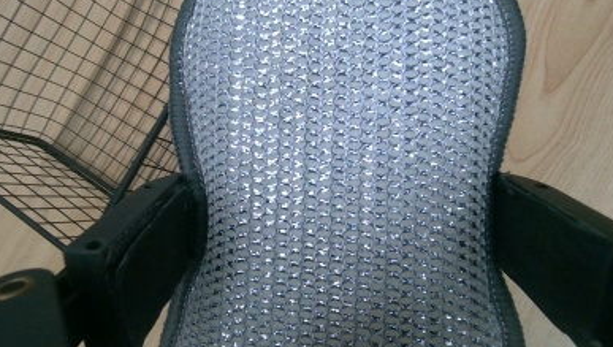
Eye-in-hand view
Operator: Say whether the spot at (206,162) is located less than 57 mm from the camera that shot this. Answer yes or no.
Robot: No
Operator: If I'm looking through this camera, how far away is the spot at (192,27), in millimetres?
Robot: 80 mm from the camera.
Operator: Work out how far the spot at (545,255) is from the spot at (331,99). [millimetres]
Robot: Somewhere around 56 mm.
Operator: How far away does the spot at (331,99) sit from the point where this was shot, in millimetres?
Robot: I'd say 79 mm.
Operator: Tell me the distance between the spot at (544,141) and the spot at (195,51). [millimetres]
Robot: 190 mm or so.
